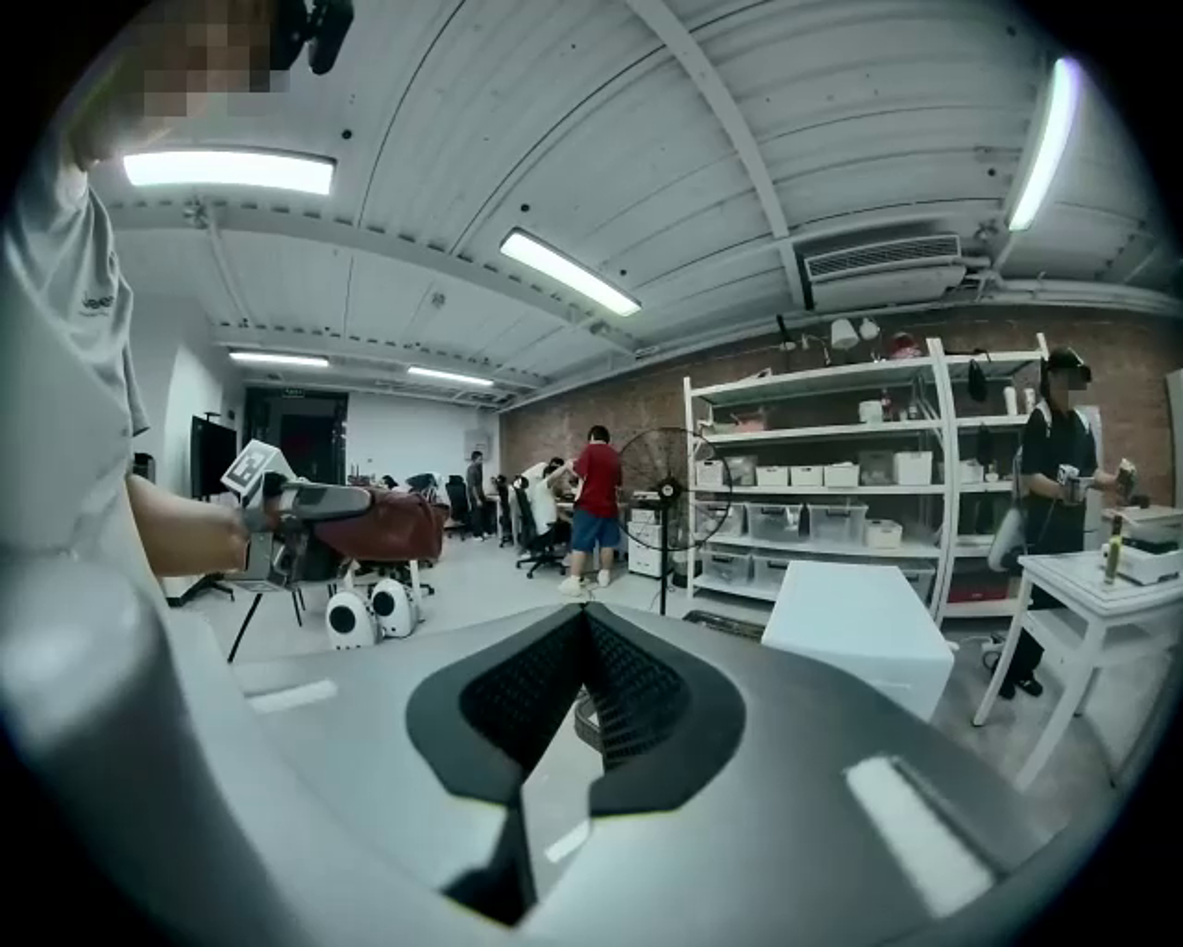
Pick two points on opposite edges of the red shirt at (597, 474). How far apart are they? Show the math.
True size: about 66.3 cm
Edge pixels: (597, 442), (597, 515)
Apparent size = 515 - 442 = 73 px
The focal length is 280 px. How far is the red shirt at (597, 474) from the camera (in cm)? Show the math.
Depth = focal length * true size / apparent size = 280 * 66.3 / 73 = 254.3 cm
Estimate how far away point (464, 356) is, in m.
3.656
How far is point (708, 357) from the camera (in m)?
2.865
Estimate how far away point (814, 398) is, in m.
2.114
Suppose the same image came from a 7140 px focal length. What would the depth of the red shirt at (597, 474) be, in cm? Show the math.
Depth = focal length * true size / apparent size = 7140 * 66.3 / 73 = 6484.7 cm
